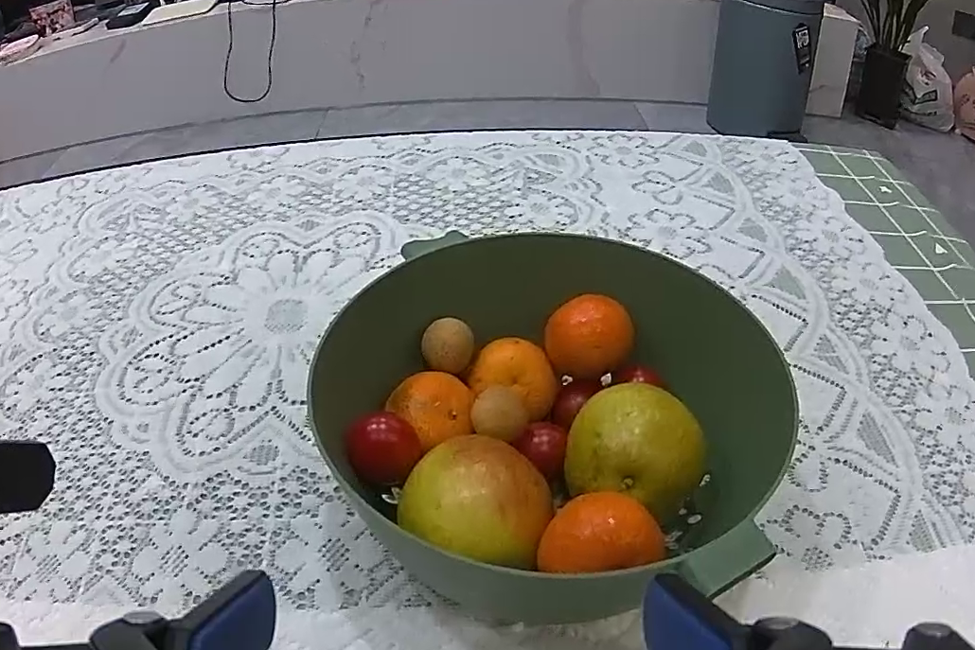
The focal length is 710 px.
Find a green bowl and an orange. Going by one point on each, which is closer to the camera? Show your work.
Green bowl: at (711, 352), depth ≈ 32.0 cm
Orange: at (601, 531), depth ≈ 24.8 cm
Comparison: 24.8 < 32.0
Closer: orange
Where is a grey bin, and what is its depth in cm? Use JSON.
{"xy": [769, 19], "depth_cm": 129.1}
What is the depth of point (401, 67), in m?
1.62
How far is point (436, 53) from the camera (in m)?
1.60
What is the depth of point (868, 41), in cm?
158.9
